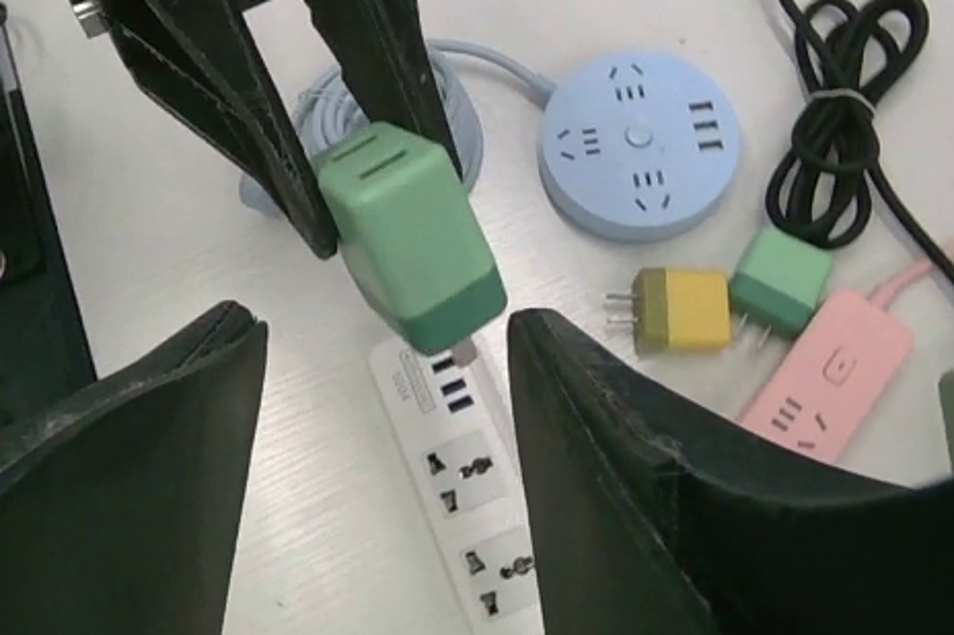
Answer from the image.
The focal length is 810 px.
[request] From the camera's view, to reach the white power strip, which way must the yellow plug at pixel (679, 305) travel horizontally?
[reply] left
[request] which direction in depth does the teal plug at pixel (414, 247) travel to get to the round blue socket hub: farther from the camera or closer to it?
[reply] farther
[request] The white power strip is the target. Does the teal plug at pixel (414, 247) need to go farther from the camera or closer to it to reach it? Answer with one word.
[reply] farther
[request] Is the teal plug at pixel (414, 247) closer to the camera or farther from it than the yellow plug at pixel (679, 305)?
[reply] closer
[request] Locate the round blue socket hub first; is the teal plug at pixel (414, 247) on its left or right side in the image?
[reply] left
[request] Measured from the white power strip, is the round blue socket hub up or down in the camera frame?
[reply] up
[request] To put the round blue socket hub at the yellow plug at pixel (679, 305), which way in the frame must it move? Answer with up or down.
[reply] down
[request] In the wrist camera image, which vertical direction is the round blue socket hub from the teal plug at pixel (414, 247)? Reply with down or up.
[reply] up
